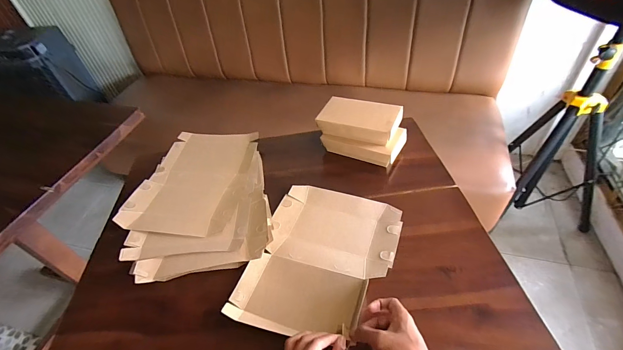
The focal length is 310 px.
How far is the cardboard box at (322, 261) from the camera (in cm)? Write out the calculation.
Edges: (357, 196), (282, 335)
Physical size ≈ 29.6 cm
Apparent size = √((357 − 282)² + (335 − 196)²) = 158 px
Distance = focal length × physical size ÷ apparent size = 310 × 29.6 ÷ 158 = 58.1 cm
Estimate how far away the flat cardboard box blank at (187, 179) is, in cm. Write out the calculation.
Edges: (113, 221), (257, 133)
Physical size ≈ 40.1 cm
Apparent size = √((257 − 113)² + (221 − 133)²) = 169 px
Distance = focal length × physical size ÷ apparent size = 310 × 40.1 ÷ 169 = 73.6 cm
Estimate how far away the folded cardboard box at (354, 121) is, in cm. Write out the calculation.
Edges: (317, 115), (399, 126)
Physical size ≈ 20.0 cm
Apparent size = √((399 − 317)² + (126 − 115)²) = 83 px
Distance = focal length × physical size ÷ apparent size = 310 × 20.0 ÷ 83 = 74.7 cm
